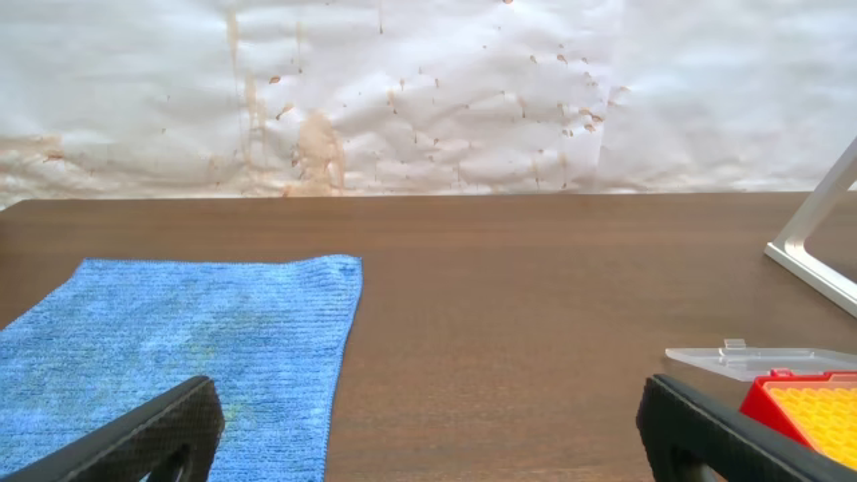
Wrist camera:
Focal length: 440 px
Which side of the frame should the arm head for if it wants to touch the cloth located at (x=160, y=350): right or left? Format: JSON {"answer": "left"}
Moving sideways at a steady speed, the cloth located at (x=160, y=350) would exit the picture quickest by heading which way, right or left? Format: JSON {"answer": "left"}
